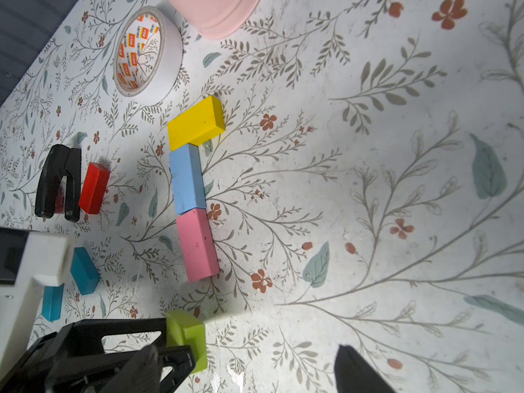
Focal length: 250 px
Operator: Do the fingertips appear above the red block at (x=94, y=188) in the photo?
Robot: No
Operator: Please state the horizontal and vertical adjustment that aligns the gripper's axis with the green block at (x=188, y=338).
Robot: Left 4.5 centimetres / down 6.5 centimetres
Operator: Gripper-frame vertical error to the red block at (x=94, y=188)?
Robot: Down 2.7 centimetres
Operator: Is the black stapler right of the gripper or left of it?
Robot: Left
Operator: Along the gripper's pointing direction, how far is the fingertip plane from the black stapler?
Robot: 27.3 centimetres
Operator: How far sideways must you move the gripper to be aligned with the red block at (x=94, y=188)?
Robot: Left 20.9 centimetres
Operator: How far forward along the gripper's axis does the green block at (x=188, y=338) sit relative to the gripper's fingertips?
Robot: 6.1 centimetres
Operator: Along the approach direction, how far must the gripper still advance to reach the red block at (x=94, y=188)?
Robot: 24.7 centimetres
